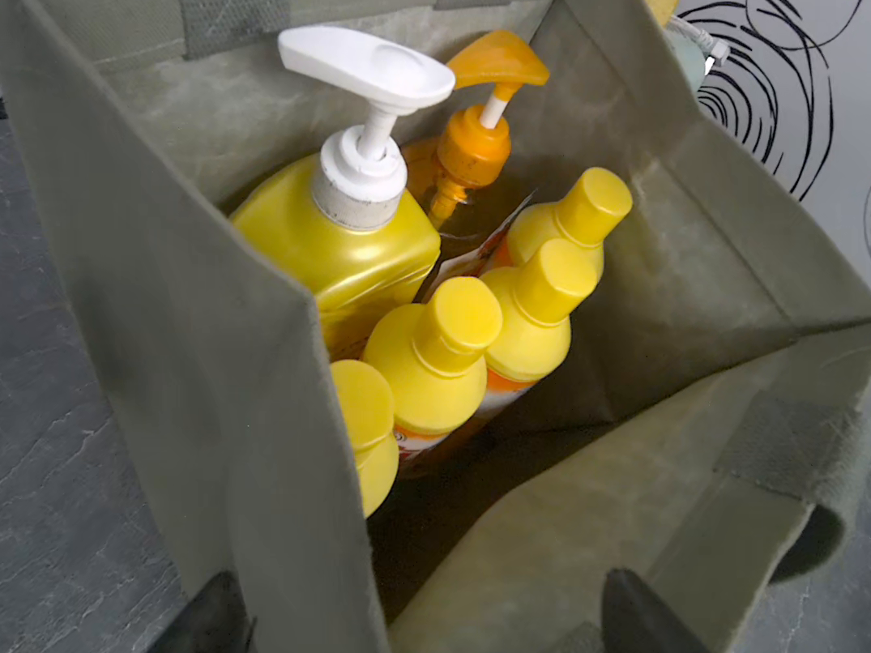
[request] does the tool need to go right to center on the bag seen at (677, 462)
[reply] Yes.
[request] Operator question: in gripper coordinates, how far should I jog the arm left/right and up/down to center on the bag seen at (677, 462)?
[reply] The alignment correction needed for the bag seen at (677, 462) in the end effector's frame is 94 mm to the right and 58 mm down.
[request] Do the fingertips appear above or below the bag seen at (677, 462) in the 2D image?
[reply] The fingertips appear below the bag seen at (677, 462) in the 2D image.
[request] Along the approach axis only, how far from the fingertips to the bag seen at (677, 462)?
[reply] Measured along the approach axis, the fingertips are short of the bag seen at (677, 462) by 88 mm.
